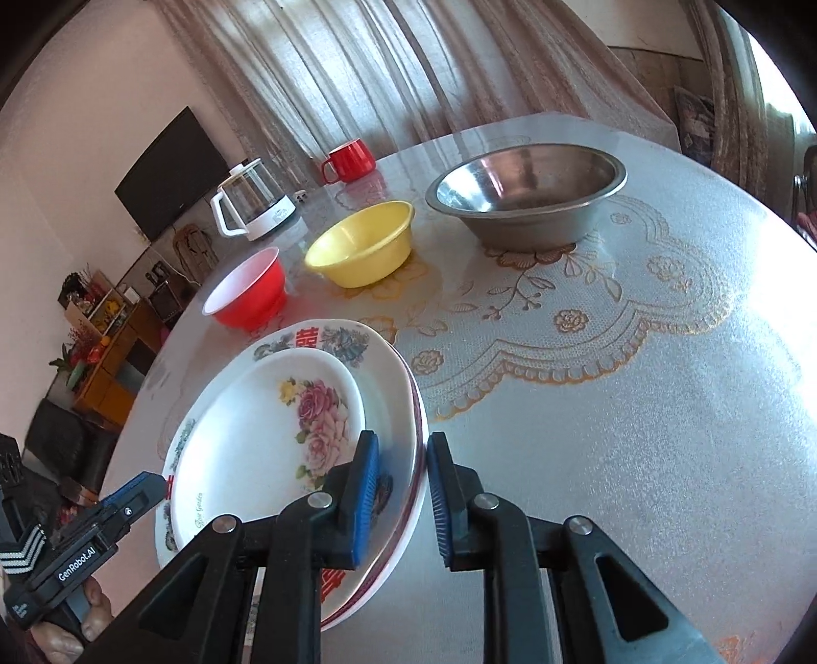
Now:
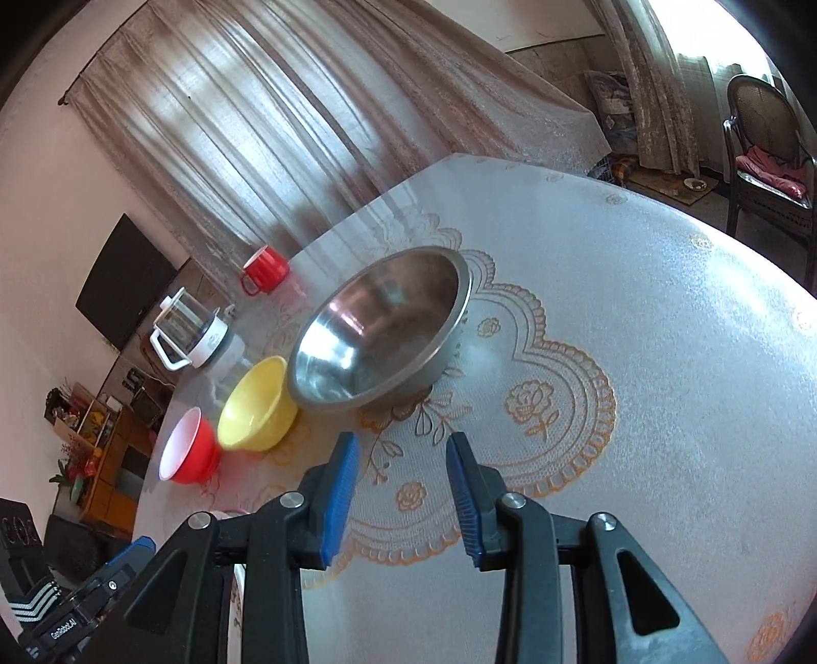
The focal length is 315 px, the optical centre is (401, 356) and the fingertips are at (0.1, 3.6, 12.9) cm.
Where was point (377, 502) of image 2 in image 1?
[530, 325]
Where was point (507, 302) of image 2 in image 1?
[633, 207]
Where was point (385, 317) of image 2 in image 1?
[526, 189]
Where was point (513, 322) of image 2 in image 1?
[641, 220]
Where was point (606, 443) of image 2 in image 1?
[730, 309]
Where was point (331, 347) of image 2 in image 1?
[473, 193]
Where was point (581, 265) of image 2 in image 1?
[689, 203]
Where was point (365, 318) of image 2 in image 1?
[506, 185]
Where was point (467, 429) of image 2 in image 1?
[620, 278]
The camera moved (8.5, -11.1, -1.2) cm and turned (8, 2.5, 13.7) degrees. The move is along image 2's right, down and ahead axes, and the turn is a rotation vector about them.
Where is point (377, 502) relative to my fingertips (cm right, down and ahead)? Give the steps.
Same point in image 1: (530, 325)
Lens distortion: too large to triangulate
Depth ~ 19.9 cm
Right of the camera ~ -1.6 cm
Down from the camera ~ 10.1 cm
Offset = (right, down, depth) - fingertips = (-1.6, 10.1, 19.9) - (0.1, 3.6, 12.9) = (-1.7, 6.5, 7.0) cm
Between the fingers? no
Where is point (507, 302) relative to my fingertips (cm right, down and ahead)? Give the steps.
Same point in image 1: (633, 207)
Lens distortion: too large to triangulate
Depth ~ 25.4 cm
Right of the camera ~ 9.0 cm
Down from the camera ~ -4.6 cm
Offset = (right, down, depth) - fingertips = (9.0, -4.6, 25.4) - (0.1, 3.6, 12.9) = (8.9, -8.2, 12.5) cm
Between the fingers? no
